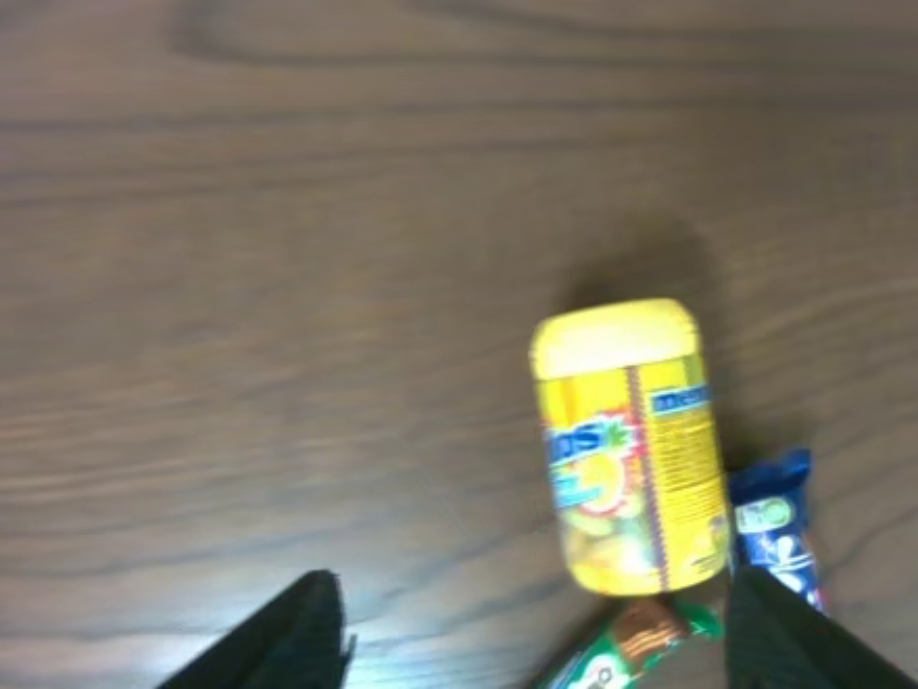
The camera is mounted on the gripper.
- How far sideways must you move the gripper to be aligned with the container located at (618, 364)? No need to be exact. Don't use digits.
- Right twenty-eight millimetres
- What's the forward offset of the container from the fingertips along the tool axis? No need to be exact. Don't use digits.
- One hundred eighteen millimetres
